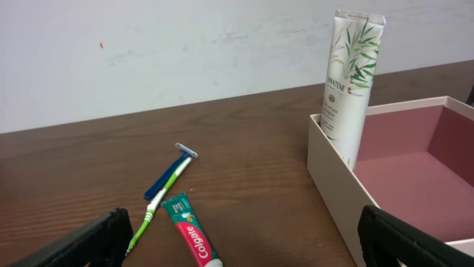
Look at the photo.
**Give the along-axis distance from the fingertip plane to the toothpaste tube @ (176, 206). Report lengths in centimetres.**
16.9

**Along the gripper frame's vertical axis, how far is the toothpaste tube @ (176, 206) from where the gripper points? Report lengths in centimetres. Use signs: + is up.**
-15.1

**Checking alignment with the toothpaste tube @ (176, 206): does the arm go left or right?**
left

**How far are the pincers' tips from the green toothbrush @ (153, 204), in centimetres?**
26.0

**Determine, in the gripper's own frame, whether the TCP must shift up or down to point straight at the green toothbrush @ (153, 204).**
down

